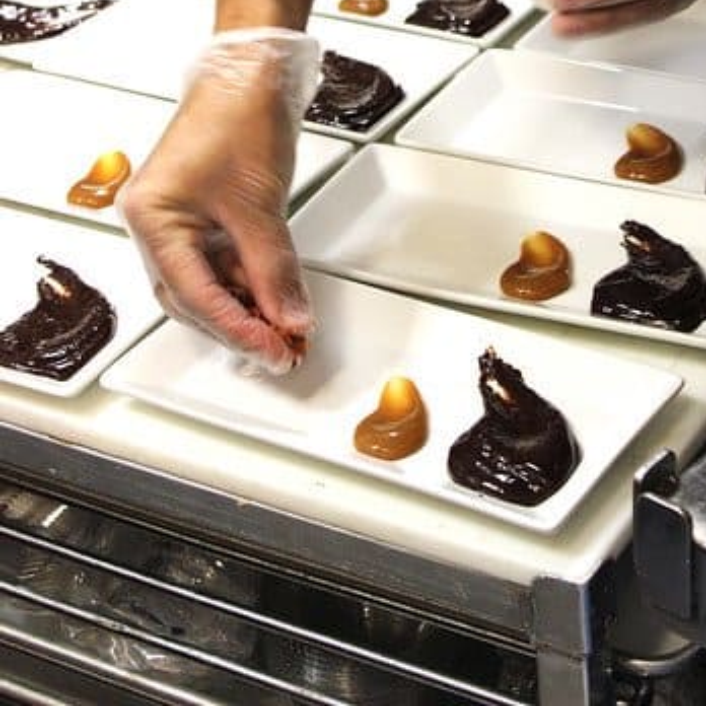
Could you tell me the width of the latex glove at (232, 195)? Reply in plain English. 0.09 m
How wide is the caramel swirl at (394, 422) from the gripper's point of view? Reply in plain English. Something like 0.03 m.
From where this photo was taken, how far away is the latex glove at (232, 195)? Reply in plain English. 1.54 m, roughly.
